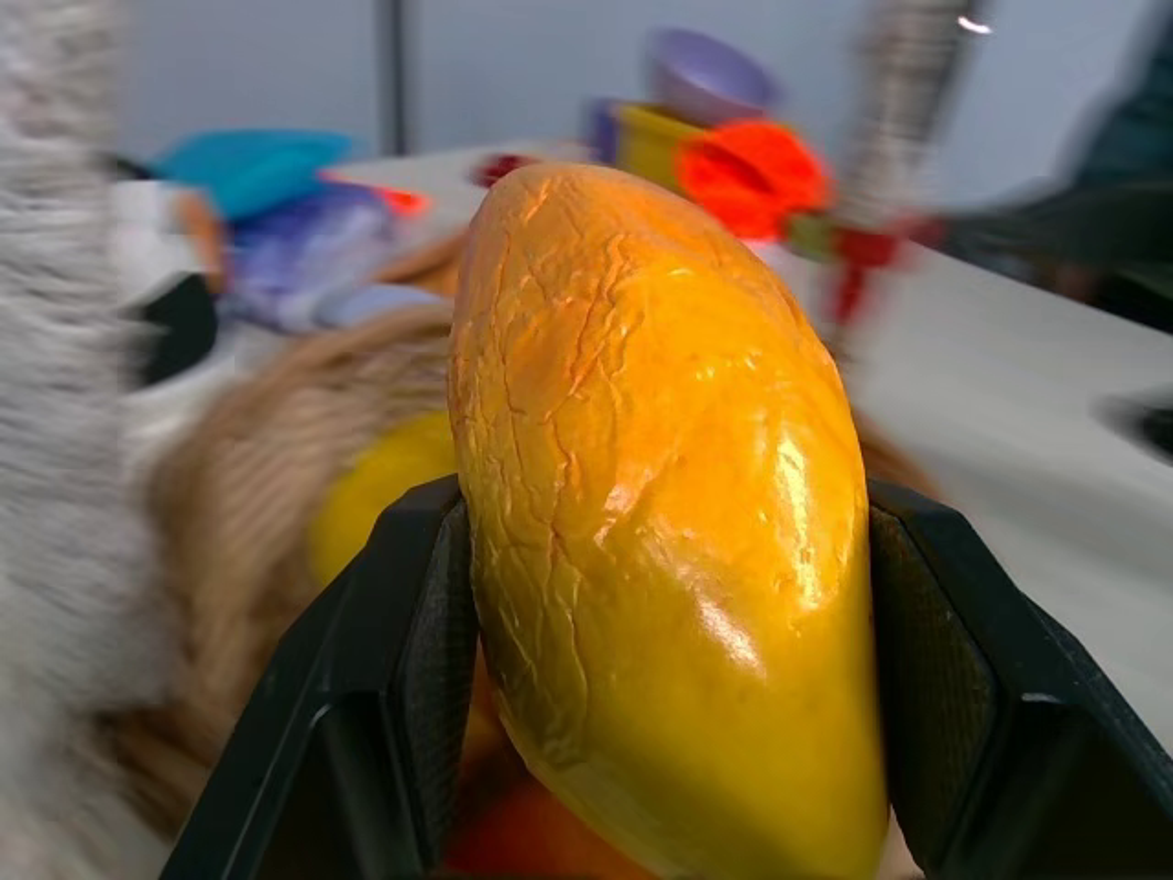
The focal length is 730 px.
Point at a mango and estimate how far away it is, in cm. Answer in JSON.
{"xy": [658, 494], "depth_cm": 6.8}
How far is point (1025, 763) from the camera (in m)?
0.061
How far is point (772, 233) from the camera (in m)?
0.616
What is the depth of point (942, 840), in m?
0.064
